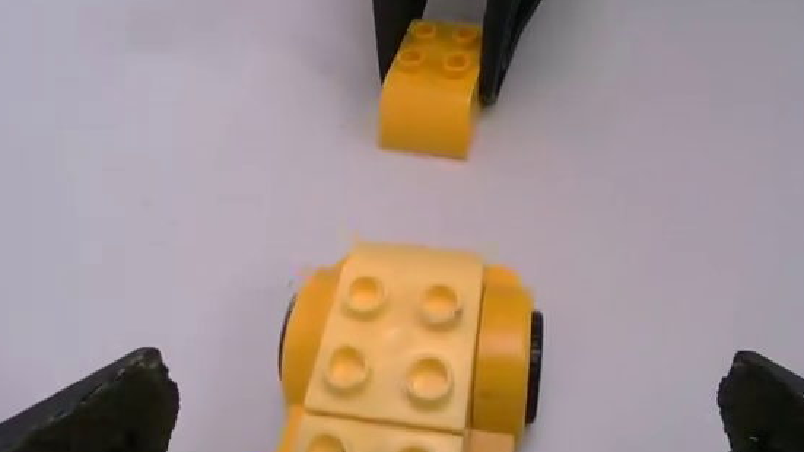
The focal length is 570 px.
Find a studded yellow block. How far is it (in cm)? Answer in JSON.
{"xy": [431, 83], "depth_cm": 19.4}
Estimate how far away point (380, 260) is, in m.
0.130
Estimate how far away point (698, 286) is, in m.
0.165
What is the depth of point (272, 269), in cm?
17.6
